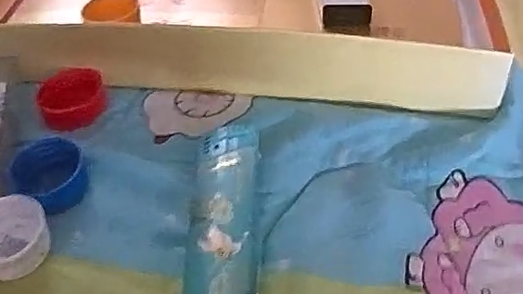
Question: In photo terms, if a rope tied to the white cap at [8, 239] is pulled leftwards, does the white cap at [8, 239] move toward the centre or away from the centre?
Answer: away from the centre

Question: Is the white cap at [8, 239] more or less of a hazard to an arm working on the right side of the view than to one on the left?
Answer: less

